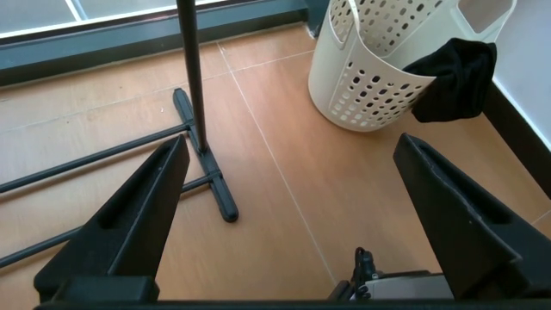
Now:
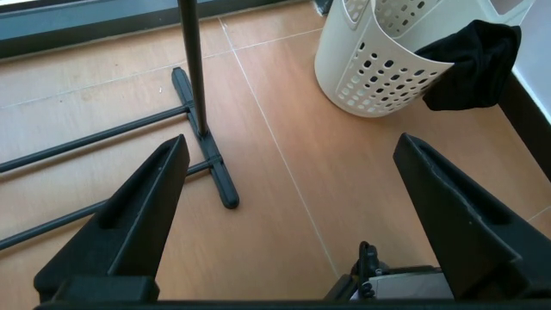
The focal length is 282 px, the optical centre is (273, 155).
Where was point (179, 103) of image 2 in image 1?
[180, 122]
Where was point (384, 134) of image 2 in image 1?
[377, 148]
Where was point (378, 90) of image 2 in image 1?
[368, 105]
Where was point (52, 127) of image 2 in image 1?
[59, 147]
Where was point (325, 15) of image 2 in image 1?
[316, 38]
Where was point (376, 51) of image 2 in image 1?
[363, 68]
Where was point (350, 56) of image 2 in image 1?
[340, 73]
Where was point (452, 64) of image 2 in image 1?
[434, 77]
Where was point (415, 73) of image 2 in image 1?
[401, 87]
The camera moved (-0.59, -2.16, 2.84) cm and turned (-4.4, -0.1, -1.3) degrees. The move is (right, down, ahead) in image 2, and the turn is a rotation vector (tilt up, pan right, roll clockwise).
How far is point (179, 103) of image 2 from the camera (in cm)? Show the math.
In image 1: (180, 122)
Lens distortion: small
With the camera's turn undone = (180, 122) rotated by (4.4, 0.1, 1.3) degrees = (180, 98)
Disparity in y = 98 - 103 = -5 px, too small to triangulate
Estimated depth ≈ 80.2 cm
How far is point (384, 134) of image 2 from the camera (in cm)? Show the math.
In image 1: (377, 148)
Lens distortion: small
With the camera's turn undone = (377, 148) rotated by (4.4, 0.1, 1.3) degrees = (378, 129)
Disparity in x = 378 - 384 = -6 px, too small to triangulate
Estimated depth ≈ 88.4 cm
